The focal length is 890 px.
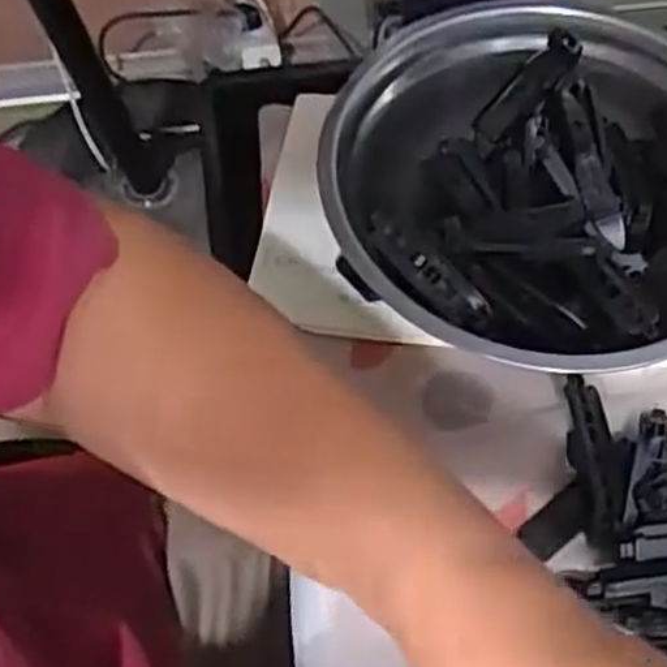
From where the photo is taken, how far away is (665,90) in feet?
1.42

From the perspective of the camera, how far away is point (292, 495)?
10.11 inches

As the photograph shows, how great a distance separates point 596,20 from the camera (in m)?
0.44

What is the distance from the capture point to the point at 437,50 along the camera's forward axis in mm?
444

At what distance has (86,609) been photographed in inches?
15.02

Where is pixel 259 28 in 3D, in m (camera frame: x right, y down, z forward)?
(-0.085, -0.404, 1.271)

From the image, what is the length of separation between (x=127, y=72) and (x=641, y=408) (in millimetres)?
1107

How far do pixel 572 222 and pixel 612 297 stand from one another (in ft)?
0.12

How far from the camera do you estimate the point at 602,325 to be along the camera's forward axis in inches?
14.47

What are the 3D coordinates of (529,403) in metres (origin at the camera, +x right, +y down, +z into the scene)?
(0.092, 0.032, 0.402)

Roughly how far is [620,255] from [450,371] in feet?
0.31

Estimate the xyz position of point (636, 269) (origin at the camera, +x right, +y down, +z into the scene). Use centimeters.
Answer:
(14.0, -3.0, 39.6)

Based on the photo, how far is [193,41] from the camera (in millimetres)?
1262

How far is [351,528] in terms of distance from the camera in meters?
0.24

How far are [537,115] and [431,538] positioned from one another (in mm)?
267

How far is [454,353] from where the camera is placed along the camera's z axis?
0.42 m

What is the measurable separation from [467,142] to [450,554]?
28.4 centimetres
